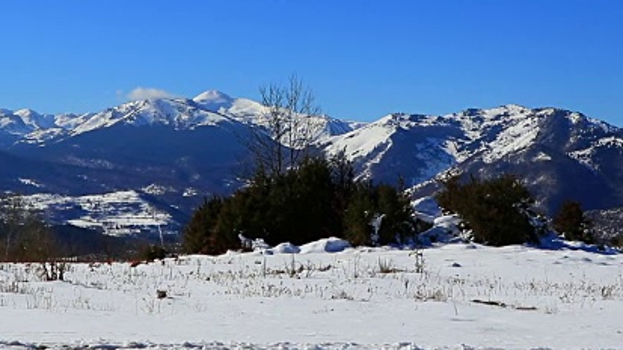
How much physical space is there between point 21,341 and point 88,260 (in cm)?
2006

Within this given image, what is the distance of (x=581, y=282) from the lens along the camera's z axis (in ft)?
61.2

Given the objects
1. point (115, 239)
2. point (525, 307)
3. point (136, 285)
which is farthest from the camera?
point (115, 239)

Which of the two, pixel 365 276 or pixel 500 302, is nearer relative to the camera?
pixel 500 302

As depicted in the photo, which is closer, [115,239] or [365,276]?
[365,276]

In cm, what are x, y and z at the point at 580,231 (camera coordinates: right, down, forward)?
(878, 185, 3285)

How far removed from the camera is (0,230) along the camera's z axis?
152ft

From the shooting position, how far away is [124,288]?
1654cm

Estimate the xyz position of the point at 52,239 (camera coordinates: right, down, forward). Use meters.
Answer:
(-7.97, 1.98, 30.00)

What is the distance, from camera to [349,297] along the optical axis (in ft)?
49.6

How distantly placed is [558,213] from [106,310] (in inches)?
972

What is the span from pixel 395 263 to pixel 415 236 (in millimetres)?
6253

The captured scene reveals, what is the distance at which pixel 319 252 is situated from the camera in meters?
26.2

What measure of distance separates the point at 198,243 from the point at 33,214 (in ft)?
53.4

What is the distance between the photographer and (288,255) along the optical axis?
2516cm

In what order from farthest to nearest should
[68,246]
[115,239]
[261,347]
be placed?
[115,239]
[68,246]
[261,347]

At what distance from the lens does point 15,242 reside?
34.0 meters

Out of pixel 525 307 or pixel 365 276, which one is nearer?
pixel 525 307

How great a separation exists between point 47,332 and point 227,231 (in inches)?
784

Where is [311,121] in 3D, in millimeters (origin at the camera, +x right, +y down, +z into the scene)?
(-6, -2695, 49678)

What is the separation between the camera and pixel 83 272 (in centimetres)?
2059

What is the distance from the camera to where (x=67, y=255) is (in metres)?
28.1

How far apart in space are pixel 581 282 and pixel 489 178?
12.3m
